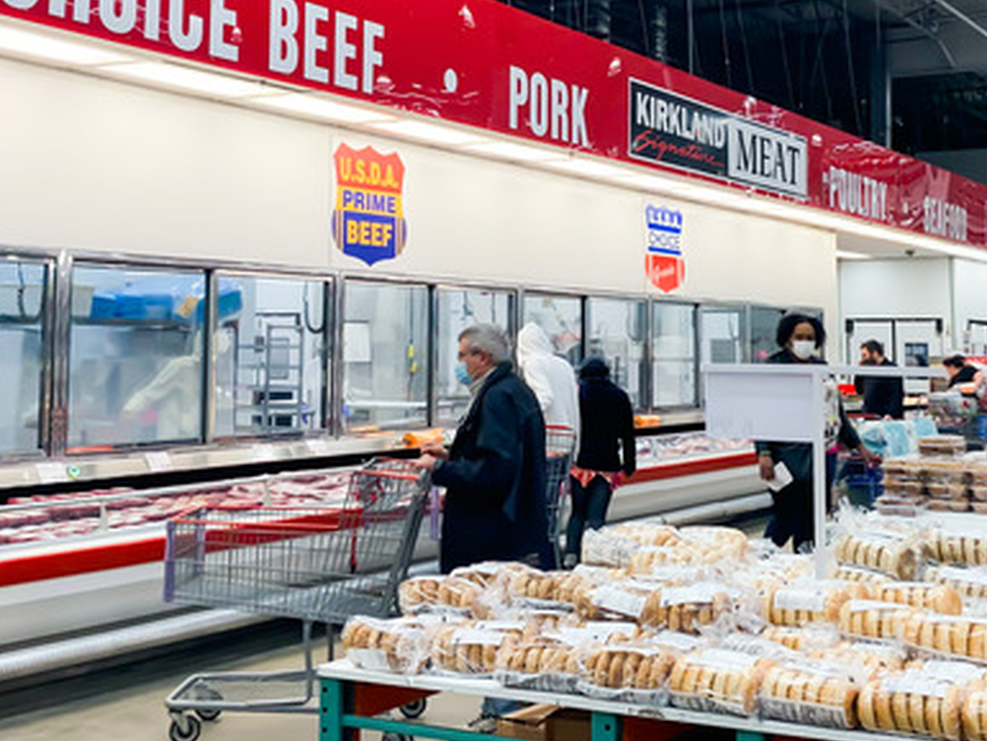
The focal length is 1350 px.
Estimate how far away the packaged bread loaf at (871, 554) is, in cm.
394.5
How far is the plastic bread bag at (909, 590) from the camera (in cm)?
338.9
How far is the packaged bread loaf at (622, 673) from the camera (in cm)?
287.1
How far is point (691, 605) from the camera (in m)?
3.21
